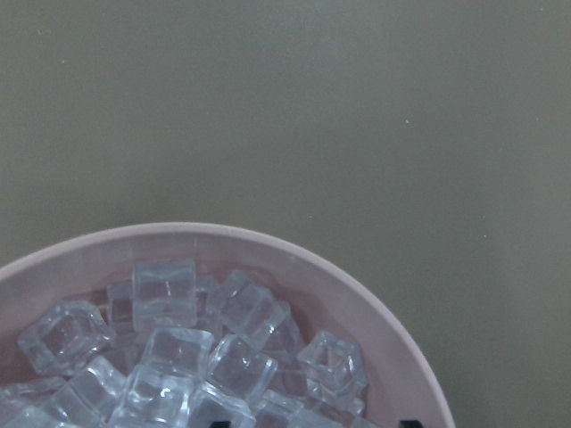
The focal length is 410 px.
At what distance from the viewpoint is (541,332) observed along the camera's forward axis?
0.930 feet

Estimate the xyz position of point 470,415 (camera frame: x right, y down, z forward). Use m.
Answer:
(0.116, 0.125, 0.260)

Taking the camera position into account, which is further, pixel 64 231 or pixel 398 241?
pixel 398 241

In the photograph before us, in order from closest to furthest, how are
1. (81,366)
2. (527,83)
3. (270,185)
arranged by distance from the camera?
(81,366), (270,185), (527,83)

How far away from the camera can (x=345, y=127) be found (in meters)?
0.265

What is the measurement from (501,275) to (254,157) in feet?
0.605

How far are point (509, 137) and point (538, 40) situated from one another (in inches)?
3.52

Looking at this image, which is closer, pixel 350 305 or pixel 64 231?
pixel 350 305

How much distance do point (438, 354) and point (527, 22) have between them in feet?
0.857

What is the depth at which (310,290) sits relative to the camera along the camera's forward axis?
0.175m

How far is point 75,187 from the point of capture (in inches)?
8.56

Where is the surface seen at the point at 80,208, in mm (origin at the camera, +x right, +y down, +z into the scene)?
(-107, -4, 217)

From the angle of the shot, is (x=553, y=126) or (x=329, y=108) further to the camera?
(x=553, y=126)

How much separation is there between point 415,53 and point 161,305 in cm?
23.8

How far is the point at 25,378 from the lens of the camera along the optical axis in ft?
0.528

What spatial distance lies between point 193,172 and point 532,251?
0.779ft

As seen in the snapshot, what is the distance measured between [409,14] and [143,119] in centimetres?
19.6

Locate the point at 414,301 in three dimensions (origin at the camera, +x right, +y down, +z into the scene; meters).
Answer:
(0.081, 0.054, 0.261)

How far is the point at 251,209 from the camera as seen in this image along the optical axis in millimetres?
241

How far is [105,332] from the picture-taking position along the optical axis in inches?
6.59

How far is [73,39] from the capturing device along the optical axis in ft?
0.747

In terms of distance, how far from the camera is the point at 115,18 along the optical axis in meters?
0.236

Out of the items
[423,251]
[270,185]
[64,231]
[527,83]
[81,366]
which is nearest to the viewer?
[81,366]
